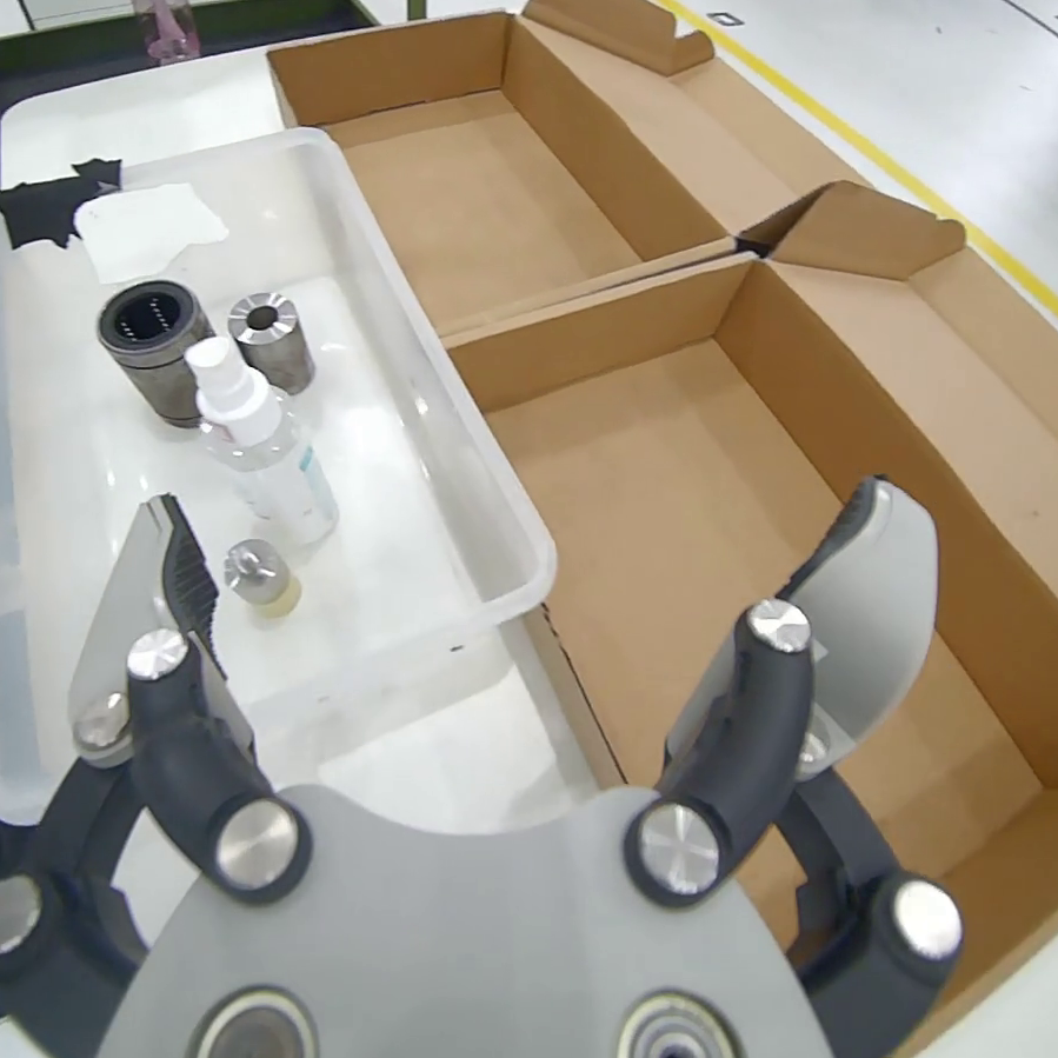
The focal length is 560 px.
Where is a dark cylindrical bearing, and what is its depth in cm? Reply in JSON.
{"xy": [146, 347], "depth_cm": 27.9}
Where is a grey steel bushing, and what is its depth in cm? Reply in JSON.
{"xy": [273, 338], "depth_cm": 30.8}
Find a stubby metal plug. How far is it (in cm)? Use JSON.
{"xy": [259, 573], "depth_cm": 24.9}
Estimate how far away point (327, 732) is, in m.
0.263
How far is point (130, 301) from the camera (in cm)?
29.7
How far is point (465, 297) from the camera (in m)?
0.393
